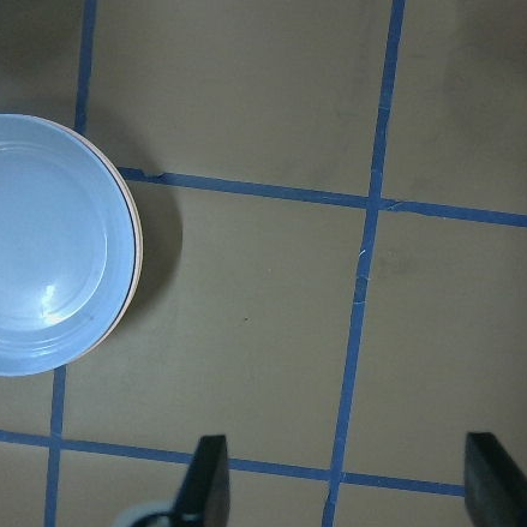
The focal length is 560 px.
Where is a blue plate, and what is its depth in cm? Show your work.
Pixel: (28, 247)
Edges: (26, 115), (26, 373)
Size in the image = 373 - 115 = 258 px
Real size ≈ 20.1 cm
Distance from the camera = focal length * real size / size in the image = 560 * 20.1 / 258 = 43.6 cm
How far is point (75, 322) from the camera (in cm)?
46.0
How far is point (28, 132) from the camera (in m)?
0.43
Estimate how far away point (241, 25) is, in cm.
44.7
